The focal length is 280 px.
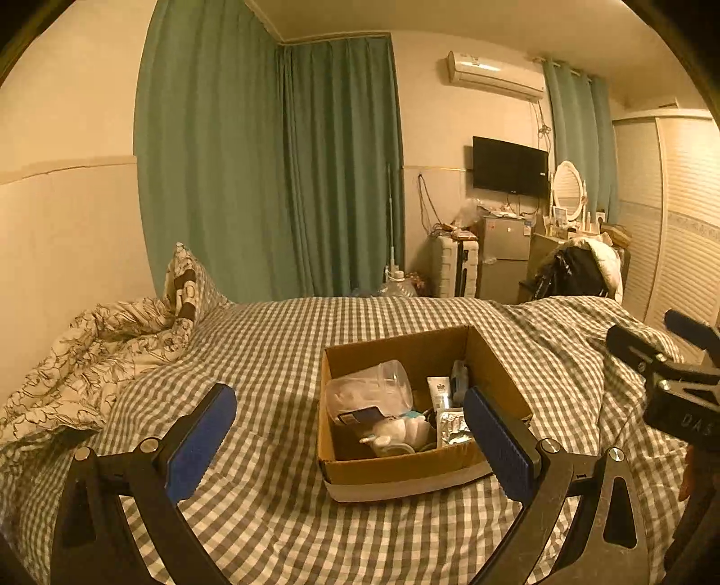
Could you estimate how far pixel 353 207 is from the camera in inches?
84.91

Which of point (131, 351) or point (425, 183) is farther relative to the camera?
point (425, 183)

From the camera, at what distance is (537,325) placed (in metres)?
0.527

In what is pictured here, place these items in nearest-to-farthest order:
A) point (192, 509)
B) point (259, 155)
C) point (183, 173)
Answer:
point (192, 509) → point (183, 173) → point (259, 155)

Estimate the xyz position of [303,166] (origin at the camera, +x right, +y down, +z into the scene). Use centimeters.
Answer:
(-37.7, -116.9, 205.4)

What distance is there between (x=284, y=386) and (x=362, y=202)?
1980mm

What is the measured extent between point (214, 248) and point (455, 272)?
4.875 ft

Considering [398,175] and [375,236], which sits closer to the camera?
[398,175]

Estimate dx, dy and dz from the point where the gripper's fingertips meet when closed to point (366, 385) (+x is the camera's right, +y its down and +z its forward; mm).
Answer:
(20, 51, 166)

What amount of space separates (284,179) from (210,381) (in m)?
2.003

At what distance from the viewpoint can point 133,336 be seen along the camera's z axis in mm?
515

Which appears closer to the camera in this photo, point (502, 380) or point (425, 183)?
point (502, 380)

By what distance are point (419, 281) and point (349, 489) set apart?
74.10 inches

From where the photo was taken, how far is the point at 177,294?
0.531m

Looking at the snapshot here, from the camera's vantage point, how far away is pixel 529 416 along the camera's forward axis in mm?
214

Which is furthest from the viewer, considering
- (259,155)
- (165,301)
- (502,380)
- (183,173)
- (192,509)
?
(259,155)

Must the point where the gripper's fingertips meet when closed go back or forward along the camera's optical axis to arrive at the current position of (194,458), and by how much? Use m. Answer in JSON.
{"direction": "back", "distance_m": 0.062}

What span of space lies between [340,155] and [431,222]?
0.919m

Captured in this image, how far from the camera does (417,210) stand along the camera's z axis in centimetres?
208.5

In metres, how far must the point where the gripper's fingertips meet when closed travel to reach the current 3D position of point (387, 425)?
0.180

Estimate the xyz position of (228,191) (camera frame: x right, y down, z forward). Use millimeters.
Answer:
(-600, -578, 1201)

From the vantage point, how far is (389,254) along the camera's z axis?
7.507 ft

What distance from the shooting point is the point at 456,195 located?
197.8 centimetres

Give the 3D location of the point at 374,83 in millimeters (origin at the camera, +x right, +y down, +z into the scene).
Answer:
(210, -1854, 1725)

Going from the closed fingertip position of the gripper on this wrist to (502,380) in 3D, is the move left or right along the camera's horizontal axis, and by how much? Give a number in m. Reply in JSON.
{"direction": "right", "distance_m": 0.182}

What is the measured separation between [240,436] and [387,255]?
2112 mm

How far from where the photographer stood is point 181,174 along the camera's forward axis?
2.725 ft
